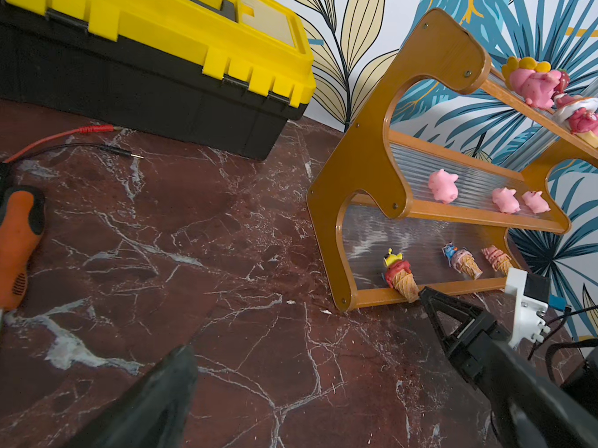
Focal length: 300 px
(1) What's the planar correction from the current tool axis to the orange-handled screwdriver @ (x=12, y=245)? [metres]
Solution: left by 0.263 / down by 0.059
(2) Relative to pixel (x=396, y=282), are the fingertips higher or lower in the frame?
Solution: lower
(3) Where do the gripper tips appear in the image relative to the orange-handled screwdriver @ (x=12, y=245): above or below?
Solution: below
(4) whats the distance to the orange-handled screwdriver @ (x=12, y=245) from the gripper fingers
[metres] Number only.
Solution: 0.300
